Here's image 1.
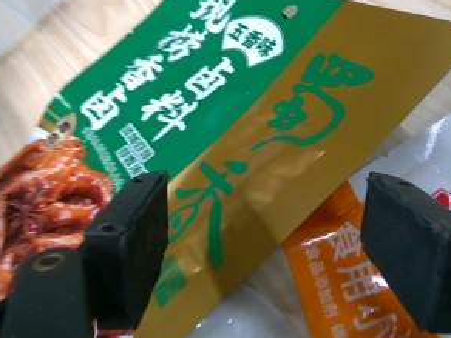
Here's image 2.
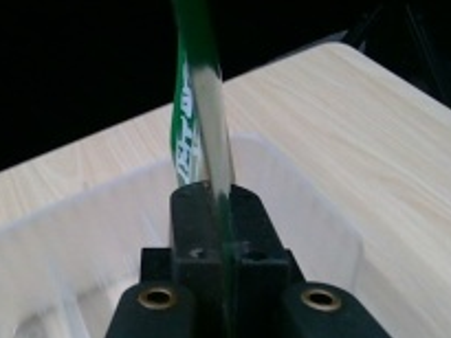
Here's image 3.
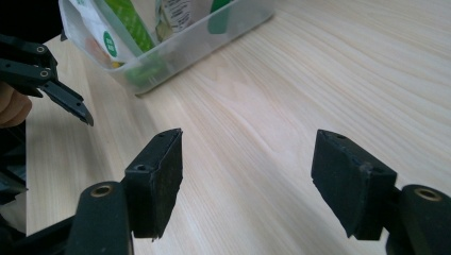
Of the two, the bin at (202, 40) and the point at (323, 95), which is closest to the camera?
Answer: The point at (323, 95).
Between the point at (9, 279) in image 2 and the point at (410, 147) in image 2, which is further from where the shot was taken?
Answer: The point at (410, 147) in image 2.
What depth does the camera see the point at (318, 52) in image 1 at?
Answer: 13.4 cm.
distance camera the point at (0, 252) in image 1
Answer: 16.2 cm.
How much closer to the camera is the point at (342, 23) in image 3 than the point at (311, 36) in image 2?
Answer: 110.3 cm.
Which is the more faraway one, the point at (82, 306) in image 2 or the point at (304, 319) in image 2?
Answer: The point at (82, 306) in image 2.
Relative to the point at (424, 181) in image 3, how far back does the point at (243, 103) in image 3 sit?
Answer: 8.0 cm.
